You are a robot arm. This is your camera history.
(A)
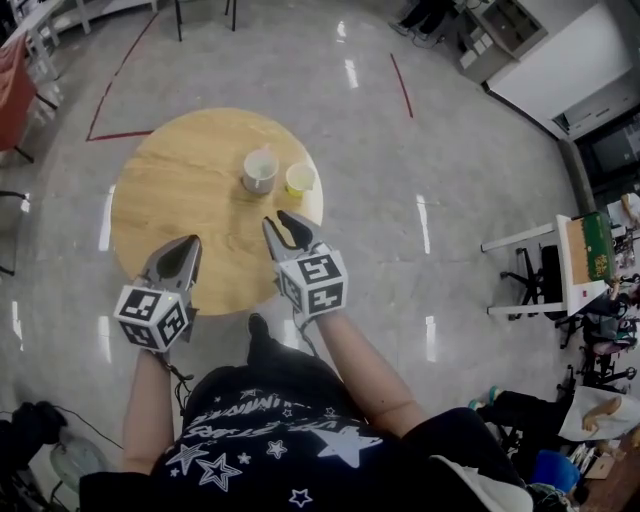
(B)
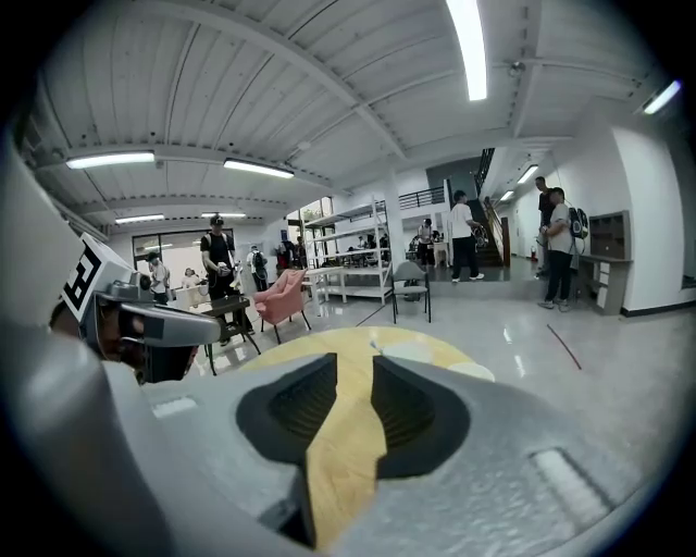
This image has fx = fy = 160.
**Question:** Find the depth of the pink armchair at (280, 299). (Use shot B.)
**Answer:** 2.03 m.

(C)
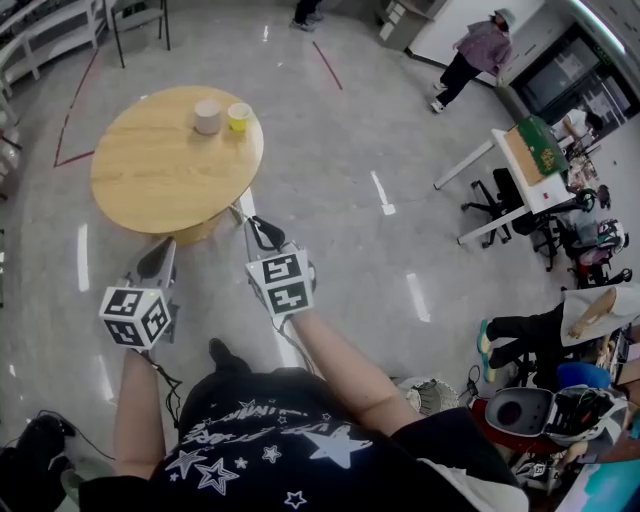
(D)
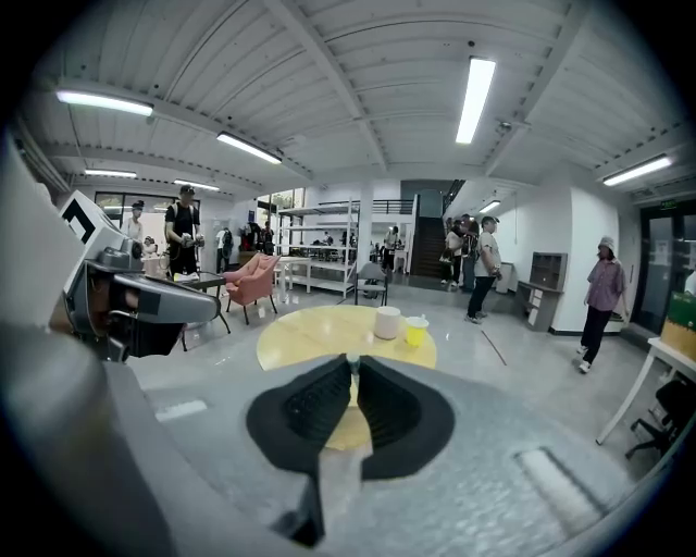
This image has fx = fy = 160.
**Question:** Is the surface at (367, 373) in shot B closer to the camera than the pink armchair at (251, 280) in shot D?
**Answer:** Yes.

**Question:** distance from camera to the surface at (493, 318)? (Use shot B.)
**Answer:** 1.81 m.

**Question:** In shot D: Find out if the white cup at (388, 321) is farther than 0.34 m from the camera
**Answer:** Yes.

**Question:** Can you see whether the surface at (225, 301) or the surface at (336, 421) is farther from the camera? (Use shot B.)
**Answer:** The surface at (225, 301).

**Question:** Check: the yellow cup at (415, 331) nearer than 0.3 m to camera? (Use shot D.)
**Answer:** No.

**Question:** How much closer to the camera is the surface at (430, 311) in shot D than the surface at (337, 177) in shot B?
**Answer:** 0.93 m.

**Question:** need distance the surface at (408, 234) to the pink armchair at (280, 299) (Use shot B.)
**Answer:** 8.12 m.

